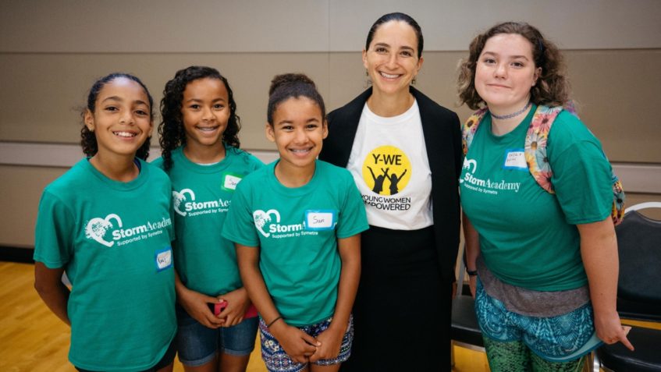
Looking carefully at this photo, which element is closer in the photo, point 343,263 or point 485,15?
point 343,263

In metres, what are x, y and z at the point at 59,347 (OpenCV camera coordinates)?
(-1.79, 1.07, 2.89)

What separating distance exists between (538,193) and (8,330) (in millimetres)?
3541

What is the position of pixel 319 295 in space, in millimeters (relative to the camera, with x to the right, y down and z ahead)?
(-39, 392, 1556)

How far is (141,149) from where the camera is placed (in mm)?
1753

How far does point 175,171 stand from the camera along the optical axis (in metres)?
1.67

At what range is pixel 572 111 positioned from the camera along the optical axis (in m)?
1.50

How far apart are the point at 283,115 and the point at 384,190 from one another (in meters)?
0.47

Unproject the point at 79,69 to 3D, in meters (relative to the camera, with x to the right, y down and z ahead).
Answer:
(-2.23, -1.03, 3.88)

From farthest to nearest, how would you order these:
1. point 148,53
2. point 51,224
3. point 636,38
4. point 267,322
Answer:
1. point 148,53
2. point 636,38
3. point 267,322
4. point 51,224

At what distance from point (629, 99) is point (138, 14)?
154 inches

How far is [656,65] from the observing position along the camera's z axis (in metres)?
3.10

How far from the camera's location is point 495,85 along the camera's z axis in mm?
1463

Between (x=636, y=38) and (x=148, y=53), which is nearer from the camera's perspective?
(x=636, y=38)

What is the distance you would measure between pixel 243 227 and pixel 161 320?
1.40 ft

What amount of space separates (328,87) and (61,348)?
266 cm

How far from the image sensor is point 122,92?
57.5 inches

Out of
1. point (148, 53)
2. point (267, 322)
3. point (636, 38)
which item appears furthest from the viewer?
point (148, 53)

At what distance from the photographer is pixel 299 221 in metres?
1.52

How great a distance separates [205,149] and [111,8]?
9.04 ft

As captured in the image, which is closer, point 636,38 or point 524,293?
point 524,293

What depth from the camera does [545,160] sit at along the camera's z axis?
137 cm

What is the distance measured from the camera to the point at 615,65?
10.4 feet
